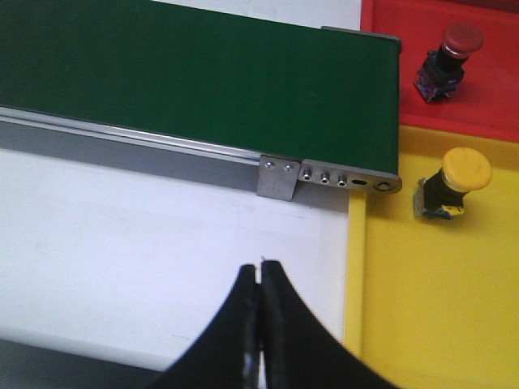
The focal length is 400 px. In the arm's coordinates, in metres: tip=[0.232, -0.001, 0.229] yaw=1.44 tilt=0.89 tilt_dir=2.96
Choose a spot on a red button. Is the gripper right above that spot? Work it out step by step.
Red button: pixel (464, 36)
Spot straight below the gripper: (249, 372)
Error right in the image ~ 0.201 m
Error up in the image ~ 0.278 m
Image right, in the arm's axes = (cos(yaw), sin(yaw)) = (cos(1.44), sin(1.44)) = (0.130, 0.991)
Image up, in the arm's axes = (-sin(yaw), cos(yaw)) = (-0.991, 0.130)
Move = error right * image right + error up * image up = 0.201 * (0.130, 0.991) + 0.278 * (-0.991, 0.130) = (-0.249, 0.235) m
Target = tip + move = (0.232, -0.001) + (-0.249, 0.235) = (-0.017, 0.234) m
Length of the move = sqrt((-0.249)**2 + 0.235**2) = 0.342 m
Lined up (within 0.02 m)? 0.342 >= 0.02, so no
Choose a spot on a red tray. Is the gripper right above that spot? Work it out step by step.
Red tray: pixel (482, 109)
Spot straight below the gripper: (249, 372)
Error right in the image ~ 0.252 m
Error up in the image ~ 0.258 m
Image right, in the arm's axes = (cos(yaw), sin(yaw)) = (cos(1.44), sin(1.44)) = (0.130, 0.991)
Image up, in the arm's axes = (-sin(yaw), cos(yaw)) = (-0.991, 0.130)
Move = error right * image right + error up * image up = 0.252 * (0.130, 0.991) + 0.258 * (-0.991, 0.130) = (-0.223, 0.283) m
Target = tip + move = (0.232, -0.001) + (-0.223, 0.283) = (0.009, 0.282) m
Length of the move = sqrt((-0.223)**2 + 0.283**2) = 0.360 m
Lined up (within 0.02 m)? 0.360 >= 0.02, so no
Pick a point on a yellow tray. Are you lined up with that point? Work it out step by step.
Yellow tray: pixel (431, 320)
Spot straight below the gripper: (249, 372)
Error right in the image ~ 0.148 m
Error up in the image ~ 0.038 m
Image right, in the arm's axes = (cos(yaw), sin(yaw)) = (cos(1.44), sin(1.44)) = (0.130, 0.991)
Image up, in the arm's axes = (-sin(yaw), cos(yaw)) = (-0.991, 0.130)
Move = error right * image right + error up * image up = 0.148 * (0.130, 0.991) + 0.038 * (-0.991, 0.130) = (-0.018, 0.152) m
Target = tip + move = (0.232, -0.001) + (-0.018, 0.152) = (0.214, 0.151) m
Length of the move = sqrt((-0.018)**2 + 0.152**2) = 0.153 m
Lined up (within 0.02 m)? 0.153 >= 0.02, so no
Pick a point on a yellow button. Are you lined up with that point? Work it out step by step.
Yellow button: pixel (467, 169)
Spot straight below the gripper: (249, 372)
Error right in the image ~ 0.168 m
Error up in the image ~ 0.135 m
Image right, in the arm's axes = (cos(yaw), sin(yaw)) = (cos(1.44), sin(1.44)) = (0.130, 0.991)
Image up, in the arm's axes = (-sin(yaw), cos(yaw)) = (-0.991, 0.130)
Move = error right * image right + error up * image up = 0.168 * (0.130, 0.991) + 0.135 * (-0.991, 0.130) = (-0.112, 0.184) m
Target = tip + move = (0.232, -0.001) + (-0.112, 0.184) = (0.120, 0.183) m
Length of the move = sqrt((-0.112)**2 + 0.184**2) = 0.215 m
Lined up (within 0.02 m)? 0.215 >= 0.02, so no
